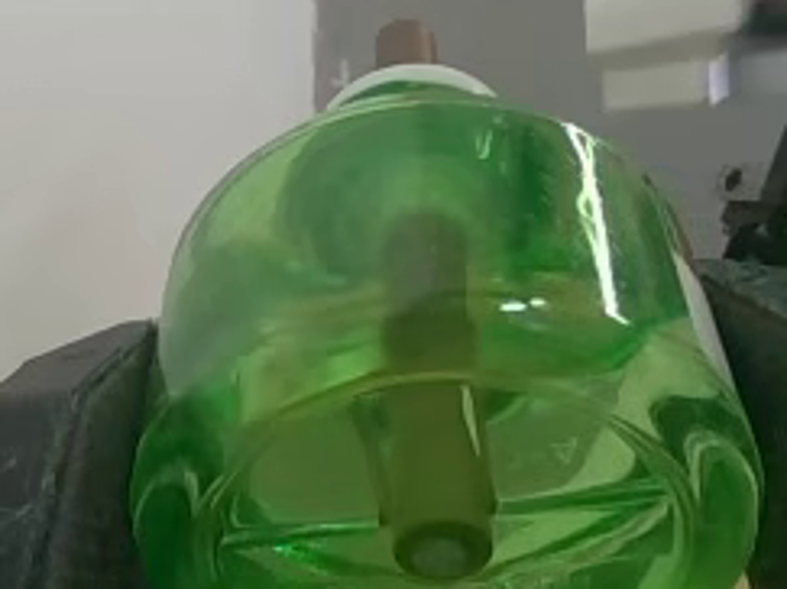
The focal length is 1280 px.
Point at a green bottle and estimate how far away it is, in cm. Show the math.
Position in the image: (445, 474)
Endpoints: (134, 498), (705, 308)
Apparent span = √((705 − 134)² + (498 − 308)²) = 602 px
Physical span ≈ 4.1 cm
Depth = focal length × physical span / apparent span = 1280 × 4.1 / 602 = 8.7 cm
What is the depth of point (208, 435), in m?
0.08
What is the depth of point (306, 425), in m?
0.08
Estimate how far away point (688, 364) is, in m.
0.08
